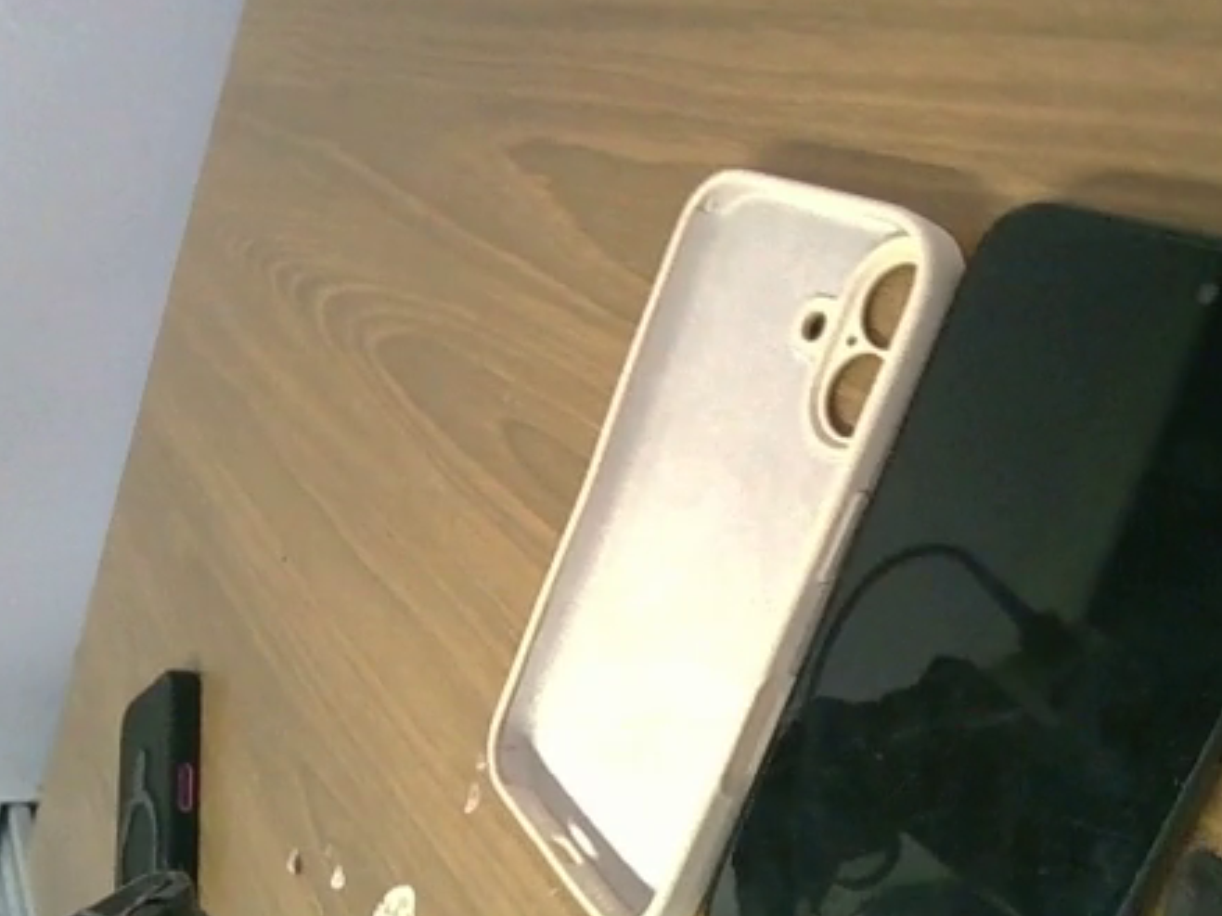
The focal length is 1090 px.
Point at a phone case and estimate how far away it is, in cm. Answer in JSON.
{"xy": [733, 466], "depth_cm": 22.8}
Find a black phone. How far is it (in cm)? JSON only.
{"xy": [1153, 413], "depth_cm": 15.3}
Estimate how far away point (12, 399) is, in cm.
62.5
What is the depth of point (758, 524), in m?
0.220
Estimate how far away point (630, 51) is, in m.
0.284
